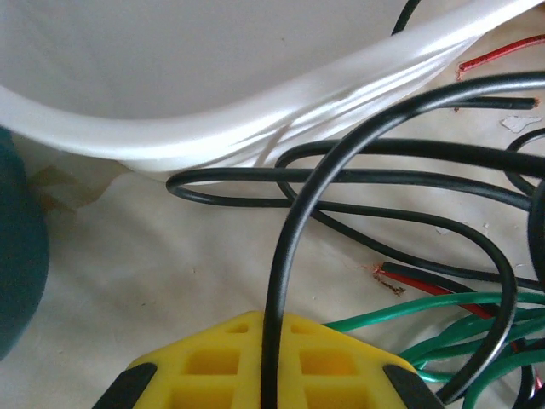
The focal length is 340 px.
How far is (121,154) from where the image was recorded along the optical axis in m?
0.05

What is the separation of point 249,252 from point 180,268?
2.4cm

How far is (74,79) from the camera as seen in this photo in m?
0.12

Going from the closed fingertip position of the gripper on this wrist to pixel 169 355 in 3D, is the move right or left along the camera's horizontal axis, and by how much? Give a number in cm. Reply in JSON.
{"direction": "left", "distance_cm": 2.1}

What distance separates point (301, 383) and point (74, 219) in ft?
0.31

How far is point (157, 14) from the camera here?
0.13 metres

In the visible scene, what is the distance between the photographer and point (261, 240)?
0.378 feet

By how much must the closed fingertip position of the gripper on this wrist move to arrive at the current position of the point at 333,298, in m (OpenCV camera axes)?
(0.021, -0.004, 0.018)

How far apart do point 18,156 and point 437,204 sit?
151 millimetres

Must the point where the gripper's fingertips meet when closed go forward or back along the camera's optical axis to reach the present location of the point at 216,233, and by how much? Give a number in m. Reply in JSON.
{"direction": "forward", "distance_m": 0.021}

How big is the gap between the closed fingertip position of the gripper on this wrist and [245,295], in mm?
20

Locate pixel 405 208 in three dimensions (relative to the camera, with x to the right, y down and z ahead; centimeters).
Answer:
(5.0, 0.0, 12.0)

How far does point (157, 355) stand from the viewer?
68 millimetres

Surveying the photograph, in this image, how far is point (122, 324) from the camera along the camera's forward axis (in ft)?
0.35

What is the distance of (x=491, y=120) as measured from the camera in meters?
0.13

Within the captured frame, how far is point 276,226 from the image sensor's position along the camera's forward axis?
116 mm

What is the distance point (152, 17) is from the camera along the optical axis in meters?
0.13

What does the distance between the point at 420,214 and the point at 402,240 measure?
0.45 inches

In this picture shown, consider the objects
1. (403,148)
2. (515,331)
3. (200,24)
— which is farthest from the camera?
(200,24)

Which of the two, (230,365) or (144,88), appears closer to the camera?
(230,365)

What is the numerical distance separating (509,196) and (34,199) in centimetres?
14.4

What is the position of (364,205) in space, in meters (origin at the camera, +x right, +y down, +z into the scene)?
(0.035, -0.001, 0.119)

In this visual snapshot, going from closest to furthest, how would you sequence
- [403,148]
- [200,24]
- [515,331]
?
[403,148], [515,331], [200,24]

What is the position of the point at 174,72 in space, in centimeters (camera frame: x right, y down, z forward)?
(-3.4, -5.0, 12.5)

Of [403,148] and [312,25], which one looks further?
[312,25]

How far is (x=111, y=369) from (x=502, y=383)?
126mm
